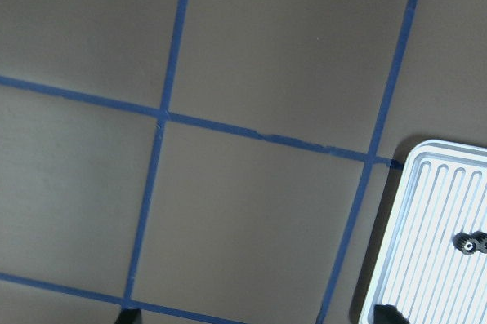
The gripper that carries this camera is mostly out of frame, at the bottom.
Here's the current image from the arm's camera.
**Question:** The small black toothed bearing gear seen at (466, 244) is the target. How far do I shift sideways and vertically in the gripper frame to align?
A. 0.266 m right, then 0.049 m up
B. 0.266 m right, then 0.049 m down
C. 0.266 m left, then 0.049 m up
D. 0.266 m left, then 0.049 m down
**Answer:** B.

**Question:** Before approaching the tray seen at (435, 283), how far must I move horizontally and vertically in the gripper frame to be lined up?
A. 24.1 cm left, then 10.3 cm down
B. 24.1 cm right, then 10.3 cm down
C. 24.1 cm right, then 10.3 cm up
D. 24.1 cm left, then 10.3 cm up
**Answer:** B.

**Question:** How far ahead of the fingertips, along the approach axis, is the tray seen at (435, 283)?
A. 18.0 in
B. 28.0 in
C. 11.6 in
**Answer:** C.

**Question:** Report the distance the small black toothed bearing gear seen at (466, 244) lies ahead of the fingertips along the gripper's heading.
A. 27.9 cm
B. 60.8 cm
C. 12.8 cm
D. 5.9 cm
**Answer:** A.

